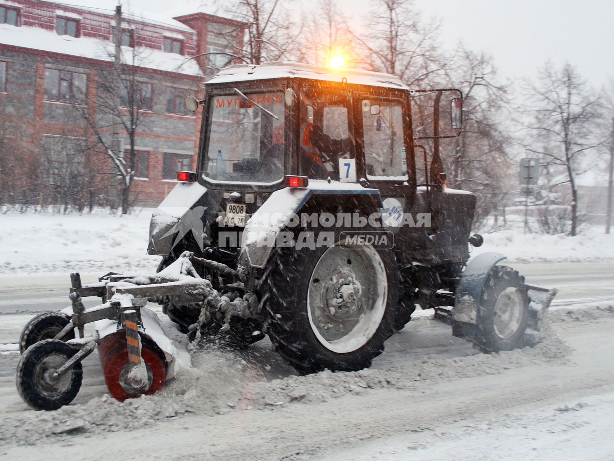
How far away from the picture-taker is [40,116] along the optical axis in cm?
2680

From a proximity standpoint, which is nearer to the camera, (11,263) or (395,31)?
(11,263)

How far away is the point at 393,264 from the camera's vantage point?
4737mm

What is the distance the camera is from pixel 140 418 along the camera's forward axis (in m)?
3.48

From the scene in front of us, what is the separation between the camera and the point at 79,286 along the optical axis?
4.20 meters

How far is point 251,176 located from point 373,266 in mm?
1238

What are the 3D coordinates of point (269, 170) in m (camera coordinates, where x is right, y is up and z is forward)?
(-0.30, 0.48, 4.76)

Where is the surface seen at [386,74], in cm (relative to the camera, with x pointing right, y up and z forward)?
(72, 142, 542)

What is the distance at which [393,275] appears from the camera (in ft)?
15.6

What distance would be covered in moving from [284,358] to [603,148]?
87.4 ft

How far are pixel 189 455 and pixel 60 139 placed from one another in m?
19.7

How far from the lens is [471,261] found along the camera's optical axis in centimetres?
550

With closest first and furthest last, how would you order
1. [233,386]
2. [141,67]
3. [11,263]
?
[233,386] < [11,263] < [141,67]

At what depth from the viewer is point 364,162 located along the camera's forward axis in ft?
16.3

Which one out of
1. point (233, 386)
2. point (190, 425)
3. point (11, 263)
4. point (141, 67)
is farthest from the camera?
point (141, 67)

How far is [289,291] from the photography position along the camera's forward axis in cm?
416

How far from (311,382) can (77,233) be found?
934cm

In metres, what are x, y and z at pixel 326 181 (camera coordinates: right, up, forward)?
(0.15, 0.38, 4.66)

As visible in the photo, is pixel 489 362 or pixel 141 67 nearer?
pixel 489 362

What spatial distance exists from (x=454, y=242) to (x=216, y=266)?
2.51 metres

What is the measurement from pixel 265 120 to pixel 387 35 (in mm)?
13061

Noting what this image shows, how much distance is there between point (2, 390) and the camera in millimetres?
4014
